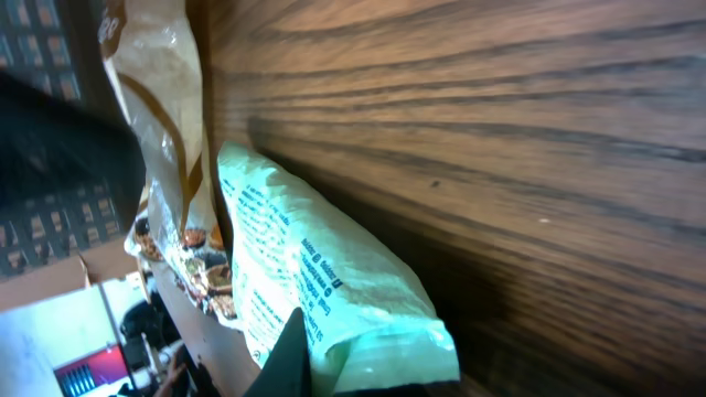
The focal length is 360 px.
Q1. Estimate the camera's range to the packet at [321, 277]. Give it in cm. Roughly is fine. Format: JSON
A1. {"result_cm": 8}

Q2. Between the snack bag at [167, 122] and pixel [396, 274], which is further from where the shot was taken? Format: JSON
A2. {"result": "snack bag at [167, 122]"}

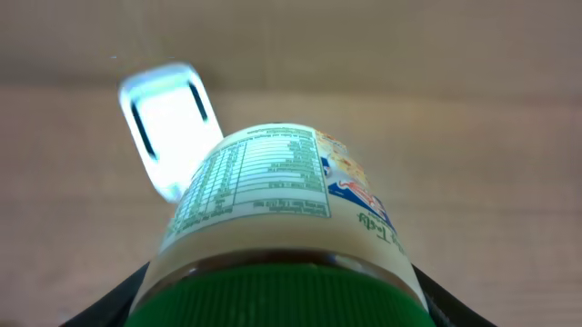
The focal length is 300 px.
Q3. Estimate the camera's range to the green lid at [272, 295]. Give it in cm. Roughly is fine. Format: JSON
A3. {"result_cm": 6}

Q4. Between the white barcode scanner at [168, 127] and the jar at [272, 209], which is further from where the shot was taken? Format: JSON
A4. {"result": "white barcode scanner"}

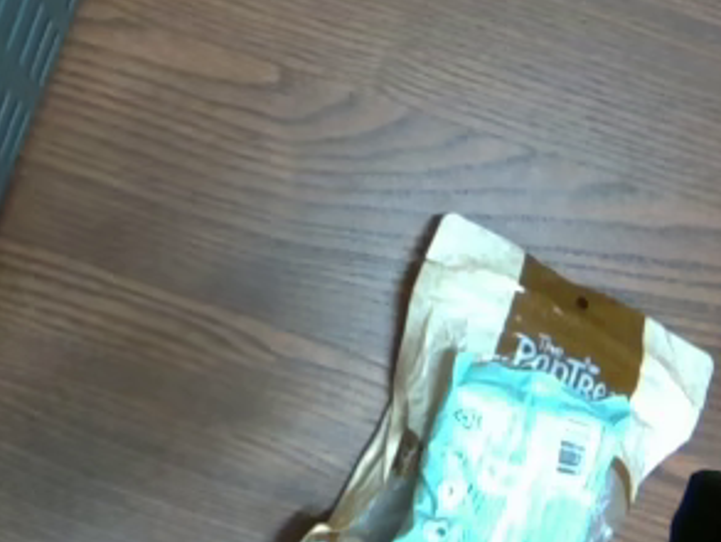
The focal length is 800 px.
Q5. Estimate the camera's range to pixel [244, 486]. Give it in cm. Roughly is fine. Format: JSON
A5. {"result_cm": 39}

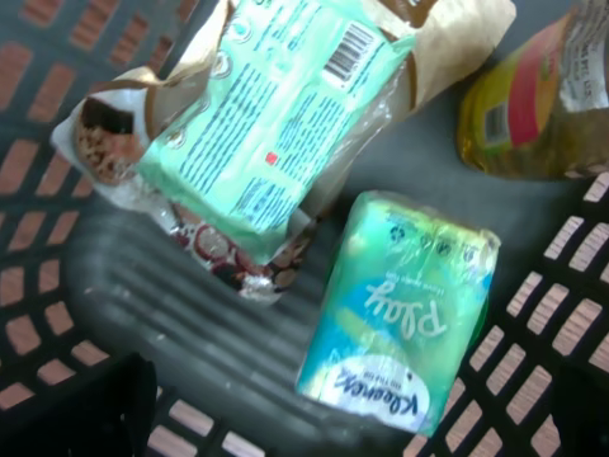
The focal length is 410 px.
Q6. Estimate the camera's range to the mint-green packet at [279, 121]. Give it in cm. Roughly is fine. Format: JSON
A6. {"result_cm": 19}

